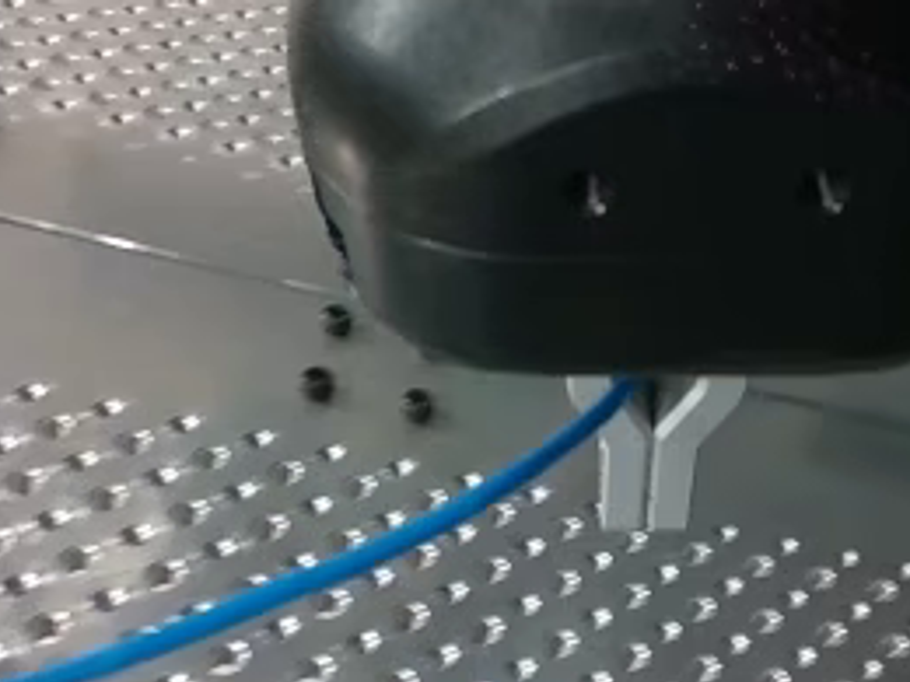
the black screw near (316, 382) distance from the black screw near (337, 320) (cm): 2.9
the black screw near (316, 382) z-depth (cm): 31.2
